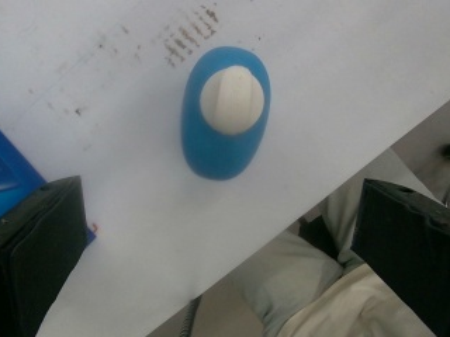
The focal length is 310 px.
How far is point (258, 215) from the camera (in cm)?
35.8
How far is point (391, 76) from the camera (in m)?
0.331
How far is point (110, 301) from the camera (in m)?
0.375
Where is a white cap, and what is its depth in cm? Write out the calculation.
Location: (232, 98)
Edge pixels: (205, 120), (257, 81)
Size in pixels = sqrt((257 - 205)^2 + (120 - 81)^2) = 65 px
Actual size: about 3.2 cm
Distance from the camera = focal length * actual size / size in pixels = 310 * 3.2 / 65 = 15.3 cm
